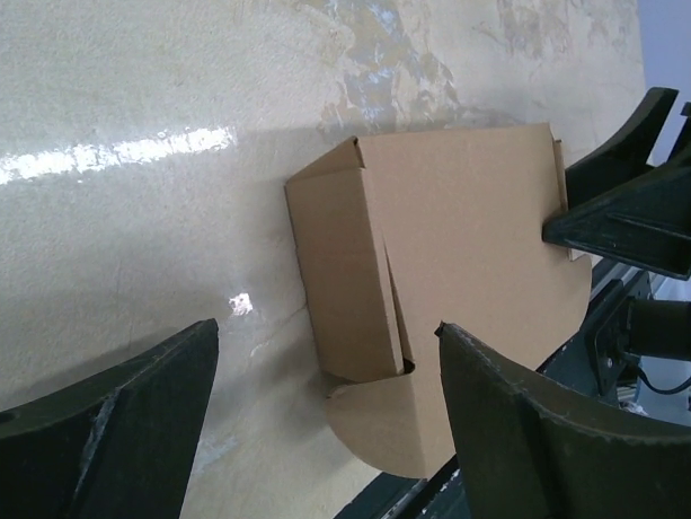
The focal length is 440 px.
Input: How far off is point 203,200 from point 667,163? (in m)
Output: About 0.245 m.
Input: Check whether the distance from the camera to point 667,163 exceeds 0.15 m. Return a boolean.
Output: True
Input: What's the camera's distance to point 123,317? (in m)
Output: About 0.156 m.
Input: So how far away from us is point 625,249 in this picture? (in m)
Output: About 0.256 m.
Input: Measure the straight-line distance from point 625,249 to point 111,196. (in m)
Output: About 0.269 m.
